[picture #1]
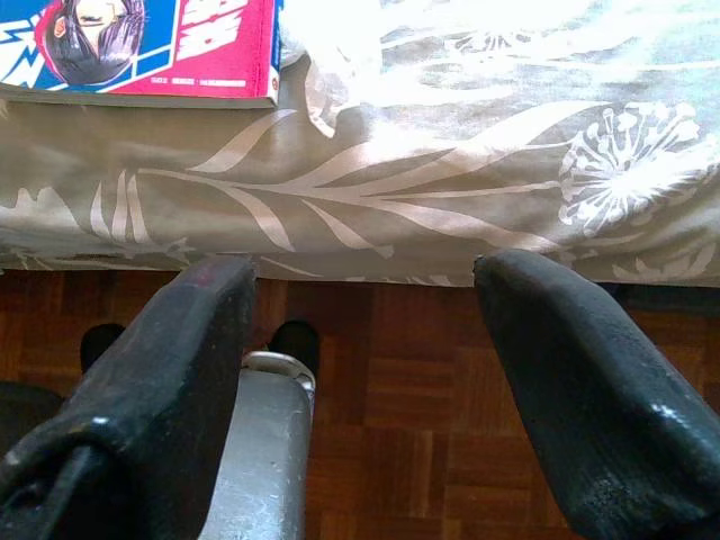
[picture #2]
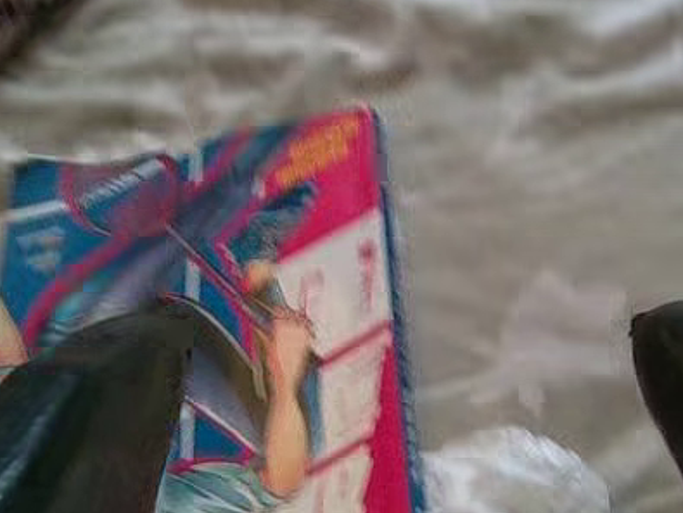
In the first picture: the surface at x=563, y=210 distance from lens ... 27.6 centimeters
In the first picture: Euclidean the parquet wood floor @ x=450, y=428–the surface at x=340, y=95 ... 61.3 centimeters
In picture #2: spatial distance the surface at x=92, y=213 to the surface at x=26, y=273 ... 3.4 centimeters
